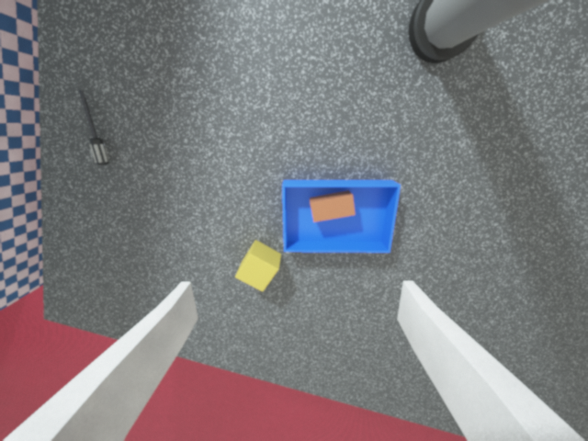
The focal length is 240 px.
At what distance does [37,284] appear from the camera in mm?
602

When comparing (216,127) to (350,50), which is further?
(216,127)

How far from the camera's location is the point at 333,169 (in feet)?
1.31

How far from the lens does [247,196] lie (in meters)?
0.42

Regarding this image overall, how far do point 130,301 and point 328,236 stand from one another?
45.2 centimetres

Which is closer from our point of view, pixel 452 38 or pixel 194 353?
pixel 452 38

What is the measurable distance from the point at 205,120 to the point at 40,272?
0.62 m

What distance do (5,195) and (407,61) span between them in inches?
29.95

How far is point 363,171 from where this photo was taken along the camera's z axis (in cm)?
40.0

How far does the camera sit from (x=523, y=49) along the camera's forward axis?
1.092ft

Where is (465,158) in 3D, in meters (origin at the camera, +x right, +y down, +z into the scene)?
(0.282, -0.102, 0.388)

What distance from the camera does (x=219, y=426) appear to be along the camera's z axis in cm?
196.7

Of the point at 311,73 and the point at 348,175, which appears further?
the point at 348,175

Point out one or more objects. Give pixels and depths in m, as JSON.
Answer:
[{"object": "screwdriver", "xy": [95, 141], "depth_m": 0.376}, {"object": "block", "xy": [332, 206], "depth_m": 0.385}, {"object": "cube", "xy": [259, 265], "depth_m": 0.406}, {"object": "tray", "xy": [344, 230], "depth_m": 0.436}]

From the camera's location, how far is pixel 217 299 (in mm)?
505

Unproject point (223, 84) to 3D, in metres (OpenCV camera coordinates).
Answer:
(-0.107, -0.207, 0.358)

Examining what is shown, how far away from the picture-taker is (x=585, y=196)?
405mm

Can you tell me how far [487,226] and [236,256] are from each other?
472mm
